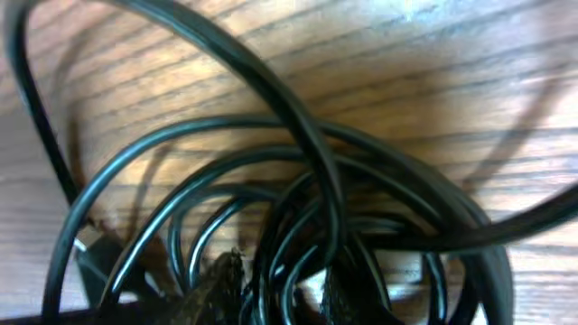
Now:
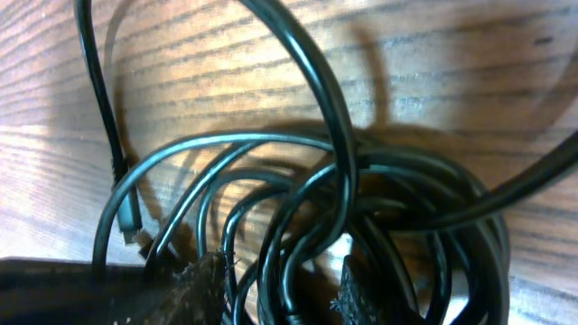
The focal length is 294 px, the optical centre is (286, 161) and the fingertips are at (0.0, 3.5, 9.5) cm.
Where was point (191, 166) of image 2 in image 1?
[151, 180]
